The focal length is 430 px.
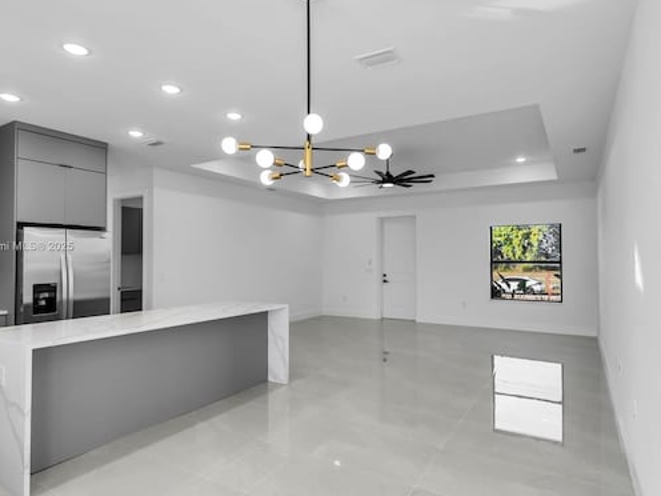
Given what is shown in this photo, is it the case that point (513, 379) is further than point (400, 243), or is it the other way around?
point (400, 243)

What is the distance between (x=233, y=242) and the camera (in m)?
7.52

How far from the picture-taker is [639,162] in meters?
2.30

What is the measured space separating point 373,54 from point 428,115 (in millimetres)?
1290

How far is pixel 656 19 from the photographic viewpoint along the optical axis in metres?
1.80

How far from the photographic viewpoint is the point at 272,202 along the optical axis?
27.9ft

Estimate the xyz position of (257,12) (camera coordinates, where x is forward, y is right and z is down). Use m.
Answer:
(2.40, -0.41, -1.31)

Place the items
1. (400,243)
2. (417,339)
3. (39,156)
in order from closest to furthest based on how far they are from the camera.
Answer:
(39,156) < (417,339) < (400,243)

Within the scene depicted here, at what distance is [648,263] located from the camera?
210 cm

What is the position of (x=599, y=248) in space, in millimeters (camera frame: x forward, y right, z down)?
(6317, 3934, 12)

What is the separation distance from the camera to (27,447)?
243 cm

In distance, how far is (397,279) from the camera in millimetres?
9396

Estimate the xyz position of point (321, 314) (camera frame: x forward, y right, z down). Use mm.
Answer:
(9970, -201, 1532)

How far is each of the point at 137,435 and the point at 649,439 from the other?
3263 mm

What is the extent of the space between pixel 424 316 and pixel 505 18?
698 centimetres

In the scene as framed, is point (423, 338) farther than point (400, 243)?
No

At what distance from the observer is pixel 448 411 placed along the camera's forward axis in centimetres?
379

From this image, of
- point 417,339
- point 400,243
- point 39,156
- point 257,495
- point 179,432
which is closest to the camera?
point 257,495

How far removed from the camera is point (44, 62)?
2.95 meters

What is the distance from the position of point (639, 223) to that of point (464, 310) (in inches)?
245

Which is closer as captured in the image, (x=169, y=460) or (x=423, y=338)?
(x=169, y=460)

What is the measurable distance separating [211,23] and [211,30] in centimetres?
8

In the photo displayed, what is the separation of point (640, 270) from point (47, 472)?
371 cm
